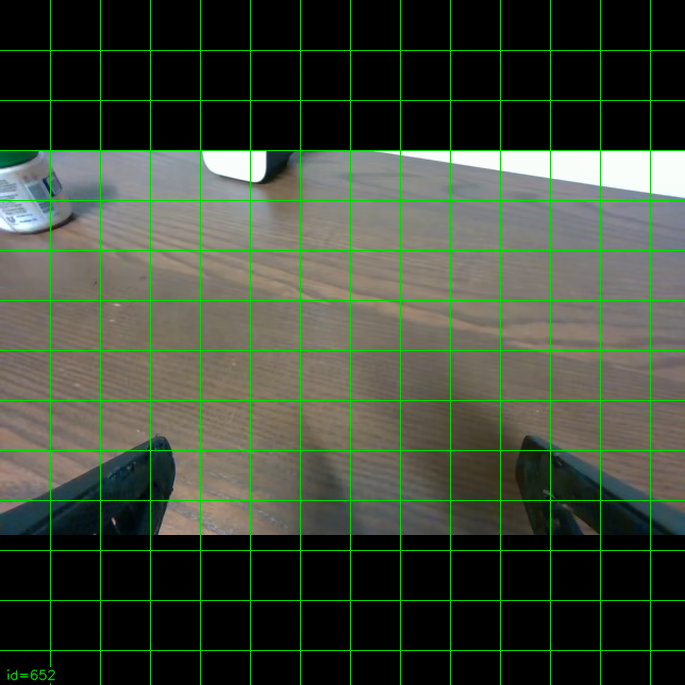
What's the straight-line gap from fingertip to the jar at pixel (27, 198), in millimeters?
407 millimetres, roughly.
